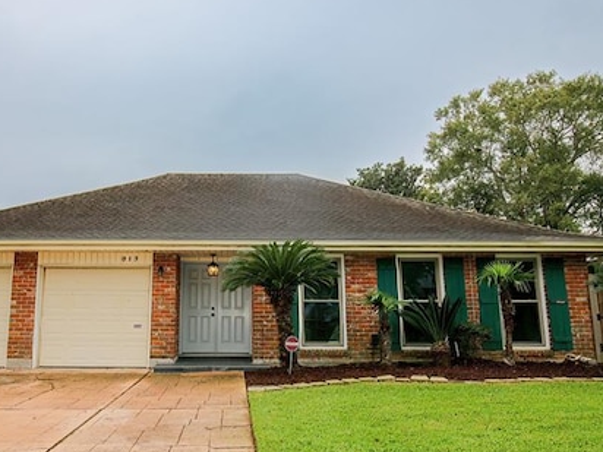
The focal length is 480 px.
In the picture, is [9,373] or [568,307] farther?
[568,307]

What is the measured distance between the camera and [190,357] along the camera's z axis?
10.5 metres

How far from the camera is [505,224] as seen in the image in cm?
1183

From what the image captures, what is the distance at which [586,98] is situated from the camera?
25.0 metres

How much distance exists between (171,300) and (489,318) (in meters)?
6.50

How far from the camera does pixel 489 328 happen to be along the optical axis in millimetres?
10316

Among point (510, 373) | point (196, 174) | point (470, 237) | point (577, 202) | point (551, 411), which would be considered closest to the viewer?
point (551, 411)

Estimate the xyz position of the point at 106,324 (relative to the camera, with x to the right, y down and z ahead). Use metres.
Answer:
(-4.12, 2.06, 9.76)

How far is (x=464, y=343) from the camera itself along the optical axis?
9.85 metres

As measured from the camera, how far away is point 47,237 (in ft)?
30.9

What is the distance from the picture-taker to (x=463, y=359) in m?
9.88

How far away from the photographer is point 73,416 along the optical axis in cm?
563

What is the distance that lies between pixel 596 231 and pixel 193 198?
21.4m

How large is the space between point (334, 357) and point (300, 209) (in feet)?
12.5

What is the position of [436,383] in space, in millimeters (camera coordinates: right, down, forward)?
(2011, 2395, 7775)

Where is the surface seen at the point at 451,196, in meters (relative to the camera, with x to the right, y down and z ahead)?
(7.94, -1.62, 27.32)

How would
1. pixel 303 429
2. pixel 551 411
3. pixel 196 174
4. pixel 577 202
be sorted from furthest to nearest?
1. pixel 577 202
2. pixel 196 174
3. pixel 551 411
4. pixel 303 429

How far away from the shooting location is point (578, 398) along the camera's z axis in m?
6.74

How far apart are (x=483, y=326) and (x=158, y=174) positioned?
955cm

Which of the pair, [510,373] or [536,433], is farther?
[510,373]

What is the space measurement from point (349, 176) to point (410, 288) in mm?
20995

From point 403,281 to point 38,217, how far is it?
8.41m

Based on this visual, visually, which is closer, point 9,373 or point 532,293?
point 9,373
